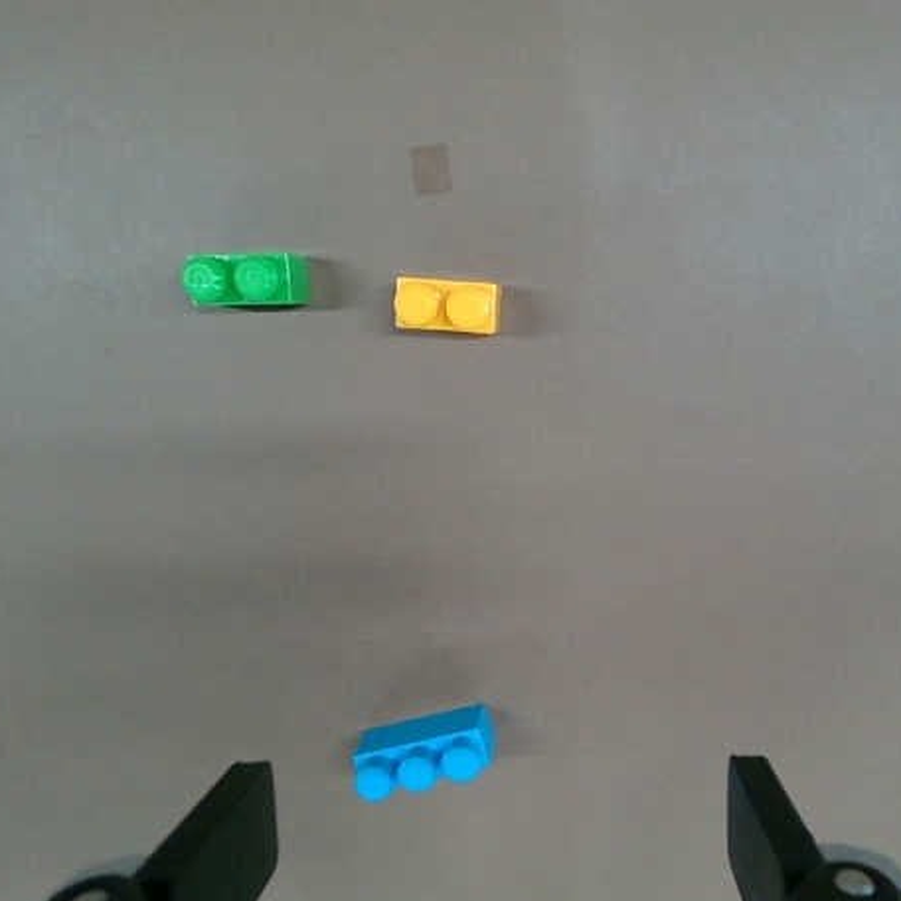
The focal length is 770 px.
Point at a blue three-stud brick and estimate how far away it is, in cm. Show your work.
Position in the image: (423, 751)
Edge pixels: (355, 768), (494, 737)
Span in the image = √((494 − 355)² + (768 − 737)²) = 142 px
Real span ≈ 10.1 cm
Depth = focal length × real span ÷ span in the image = 770 × 10.1 ÷ 142 = 54.8 cm
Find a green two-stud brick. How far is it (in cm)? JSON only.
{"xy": [245, 281], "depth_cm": 45.5}
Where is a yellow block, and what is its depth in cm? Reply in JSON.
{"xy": [447, 307], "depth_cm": 47.2}
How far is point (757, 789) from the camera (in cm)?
13.4
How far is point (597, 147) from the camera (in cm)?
49.0
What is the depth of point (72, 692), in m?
0.577
